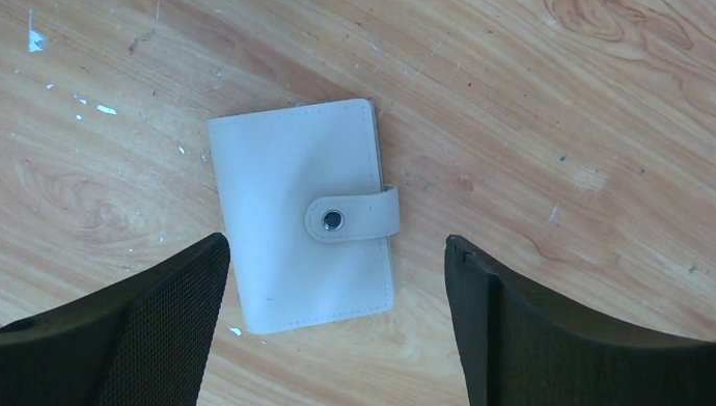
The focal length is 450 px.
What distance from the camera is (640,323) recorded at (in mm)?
256

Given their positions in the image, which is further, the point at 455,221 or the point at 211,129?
the point at 455,221

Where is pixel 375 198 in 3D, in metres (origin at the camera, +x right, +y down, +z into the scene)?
(0.008, -0.002, 0.204)

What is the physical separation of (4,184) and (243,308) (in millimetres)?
127

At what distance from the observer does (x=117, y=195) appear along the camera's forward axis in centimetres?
21.3

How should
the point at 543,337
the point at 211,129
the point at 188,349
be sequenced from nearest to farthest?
the point at 543,337
the point at 188,349
the point at 211,129

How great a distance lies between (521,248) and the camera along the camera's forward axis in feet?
0.784

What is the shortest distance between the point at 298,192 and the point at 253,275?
1.76 inches

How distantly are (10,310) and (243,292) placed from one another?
11.9 cm

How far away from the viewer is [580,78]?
222 mm

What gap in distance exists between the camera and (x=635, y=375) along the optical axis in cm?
5.0

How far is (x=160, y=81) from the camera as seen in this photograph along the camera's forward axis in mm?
204

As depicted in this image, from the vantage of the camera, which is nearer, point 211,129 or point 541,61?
point 211,129

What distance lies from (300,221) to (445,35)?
0.112 metres

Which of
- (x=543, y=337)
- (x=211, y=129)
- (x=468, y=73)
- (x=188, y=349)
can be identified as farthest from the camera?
(x=468, y=73)

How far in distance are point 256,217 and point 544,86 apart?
155 mm

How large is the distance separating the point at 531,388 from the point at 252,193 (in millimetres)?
149

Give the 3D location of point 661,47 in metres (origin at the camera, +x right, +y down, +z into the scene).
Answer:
(0.154, -0.079, 0.223)

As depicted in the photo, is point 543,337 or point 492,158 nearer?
point 543,337

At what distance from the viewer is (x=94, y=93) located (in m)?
0.202

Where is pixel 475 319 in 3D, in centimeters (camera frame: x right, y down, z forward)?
(3.0, 2.9, 11.3)

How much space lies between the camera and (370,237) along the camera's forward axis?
0.681 ft

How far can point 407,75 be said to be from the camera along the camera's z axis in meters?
0.214
